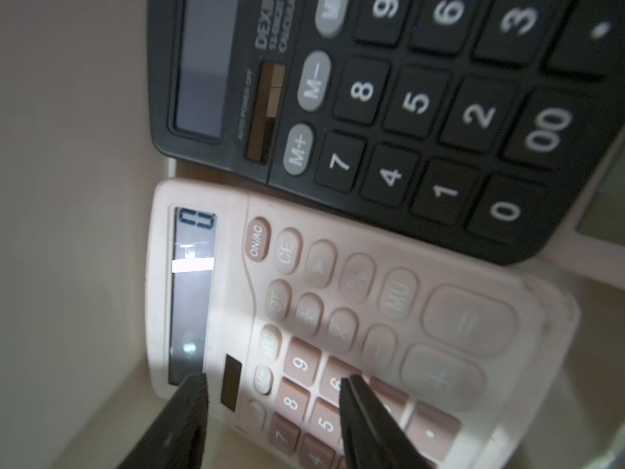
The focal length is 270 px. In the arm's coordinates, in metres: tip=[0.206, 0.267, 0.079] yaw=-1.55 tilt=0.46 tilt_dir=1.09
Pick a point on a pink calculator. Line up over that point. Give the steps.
Pink calculator: pixel (293, 298)
Spot straight below the gripper: (298, 359)
Gap right in the picture ≈ -0.002 m
Gap up in the picture ≈ 0.026 m
Picture right, in the arm's axes = (cos(yaw), sin(yaw)) = (cos(-1.55), sin(-1.55)) = (0.021, -1.000)
Picture up, in the arm's axes = (-sin(yaw), cos(yaw)) = (1.000, 0.021)
Move = gap right × picture right + gap up × picture up = -0.002 × (0.021, -1.000) + 0.026 × (1.000, 0.021) = (0.026, 0.003) m
Goal = tip + move = (0.206, 0.267) + (0.026, 0.003) = (0.232, 0.270) m
Distance to move = √(0.026² + 0.003²) = 0.026 m
Lined up already (within 0.02 m)? 0.026 ≥ 0.02, so no
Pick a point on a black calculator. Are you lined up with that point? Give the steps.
Black calculator: pixel (439, 117)
Spot straight below the gripper: (298, 359)
Gap right in the picture ≈ 0.041 m
Gap up in the picture ≈ 0.086 m
Picture right, in the arm's axes = (cos(yaw), sin(yaw)) = (cos(-1.55), sin(-1.55)) = (0.021, -1.000)
Picture up, in the arm's axes = (-sin(yaw), cos(yaw)) = (1.000, 0.021)
Move = gap right × picture right + gap up × picture up = 0.041 × (0.021, -1.000) + 0.086 × (1.000, 0.021) = (0.087, -0.039) m
Goal = tip + move = (0.206, 0.267) + (0.087, -0.039) = (0.293, 0.228) m
Distance to move = √(0.087² + (-0.039)²) = 0.095 m
Lined up (within 0.02 m)? 0.095 ≥ 0.02, so no
